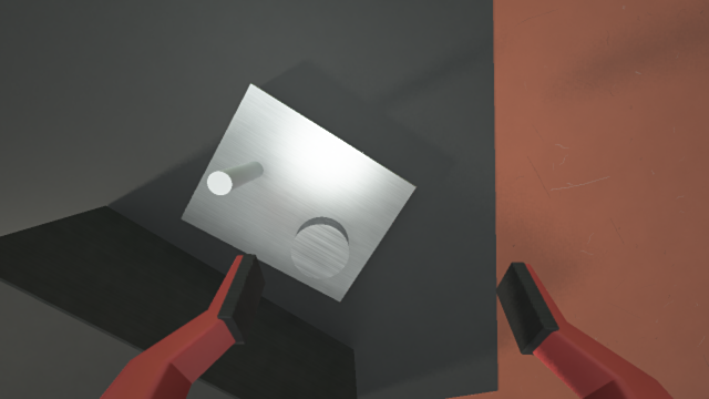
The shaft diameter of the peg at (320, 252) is 1.6 in.
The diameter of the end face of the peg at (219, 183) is 0.5 in.
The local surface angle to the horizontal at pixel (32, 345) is 0°.
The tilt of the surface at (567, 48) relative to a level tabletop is 0°.
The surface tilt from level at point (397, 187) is 0°.
